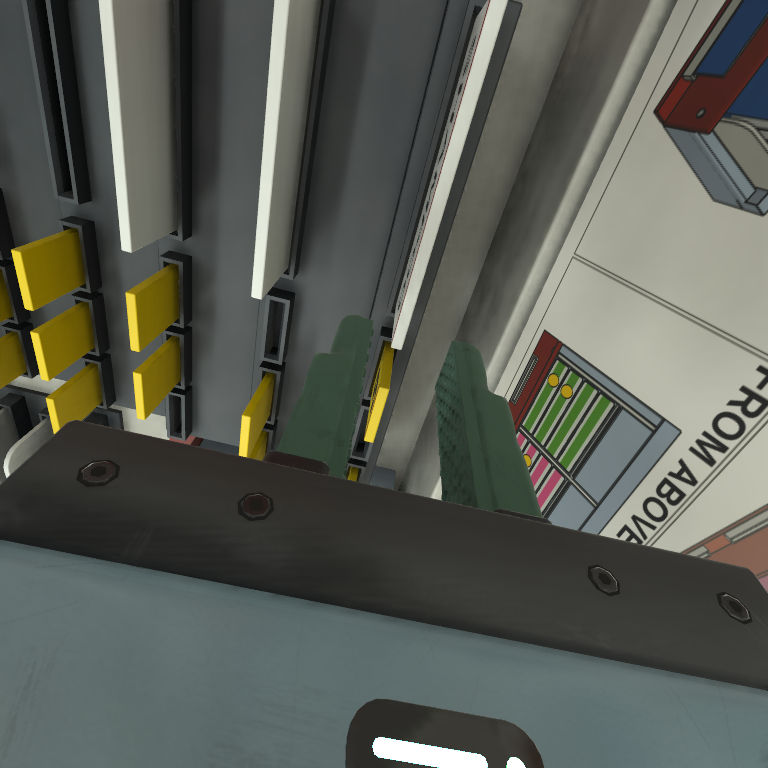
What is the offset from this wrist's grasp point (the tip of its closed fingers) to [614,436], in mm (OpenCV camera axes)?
(82, 31, 16)

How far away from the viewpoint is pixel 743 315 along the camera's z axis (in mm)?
130

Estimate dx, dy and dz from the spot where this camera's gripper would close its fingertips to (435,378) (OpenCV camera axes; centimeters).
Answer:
(3.3, 0.6, 19.4)

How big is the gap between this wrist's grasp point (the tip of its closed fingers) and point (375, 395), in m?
0.063

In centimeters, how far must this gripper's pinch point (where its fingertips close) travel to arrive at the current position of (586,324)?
7.9

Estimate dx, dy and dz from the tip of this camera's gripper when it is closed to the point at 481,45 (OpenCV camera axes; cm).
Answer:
(2.2, -9.1, -2.1)

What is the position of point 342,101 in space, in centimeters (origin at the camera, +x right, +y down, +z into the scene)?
(-1.9, -12.9, 19.9)

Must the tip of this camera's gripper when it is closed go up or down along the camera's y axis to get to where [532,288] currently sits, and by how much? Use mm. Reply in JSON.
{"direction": "up", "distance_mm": 33}

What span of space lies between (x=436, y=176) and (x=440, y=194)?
0.017 metres

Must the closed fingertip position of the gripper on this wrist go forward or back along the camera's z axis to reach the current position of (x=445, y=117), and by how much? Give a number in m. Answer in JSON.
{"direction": "forward", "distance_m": 0.026}

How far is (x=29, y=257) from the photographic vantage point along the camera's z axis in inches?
9.01

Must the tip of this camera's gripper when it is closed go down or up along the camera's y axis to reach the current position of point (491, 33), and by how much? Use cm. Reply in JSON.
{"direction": "up", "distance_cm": 9.4}

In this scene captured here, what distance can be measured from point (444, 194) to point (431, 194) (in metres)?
0.016

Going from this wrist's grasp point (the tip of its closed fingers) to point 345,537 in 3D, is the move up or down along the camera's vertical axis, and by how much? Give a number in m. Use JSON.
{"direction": "down", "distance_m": 0.031}

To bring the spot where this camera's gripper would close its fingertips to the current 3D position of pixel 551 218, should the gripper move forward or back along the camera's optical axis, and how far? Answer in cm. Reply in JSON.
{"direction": "forward", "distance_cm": 3.4}

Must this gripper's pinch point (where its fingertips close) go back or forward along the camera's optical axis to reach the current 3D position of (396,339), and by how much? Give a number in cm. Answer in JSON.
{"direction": "forward", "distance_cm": 3.4}

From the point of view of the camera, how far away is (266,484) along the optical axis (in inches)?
2.44

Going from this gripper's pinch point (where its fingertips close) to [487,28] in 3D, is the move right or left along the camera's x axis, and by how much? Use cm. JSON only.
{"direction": "right", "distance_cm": 2.3}

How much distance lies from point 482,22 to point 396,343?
110 millimetres

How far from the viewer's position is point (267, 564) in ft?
0.172
